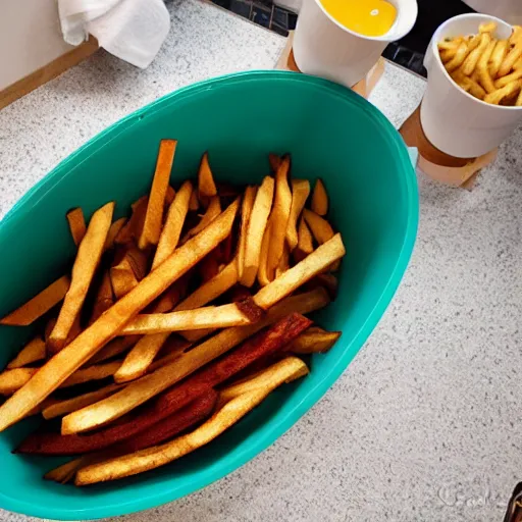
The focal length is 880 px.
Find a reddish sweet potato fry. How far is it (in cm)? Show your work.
Location: (158, 195)
Opposite edges: (146, 247), (169, 140)
Size in pixels = √((169 − 146)² + (247 − 140)²) = 109 px
True size ≈ 4.6 cm
Depth = focal length × true size / size in pixels = 880 × 4.6 / 109 = 37.1 cm
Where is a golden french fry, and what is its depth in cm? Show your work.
Location: (184, 366)
Opposite edges: (61, 430), (324, 290)
Size in pixels = √((324 − 61)² + (430 − 290)²) = 298 px
True size ≈ 11.7 cm
Depth = focal length × true size / size in pixels = 880 × 11.7 / 298 = 34.6 cm
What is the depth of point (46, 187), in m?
0.354
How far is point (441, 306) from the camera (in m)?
0.440
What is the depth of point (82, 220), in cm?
37.6
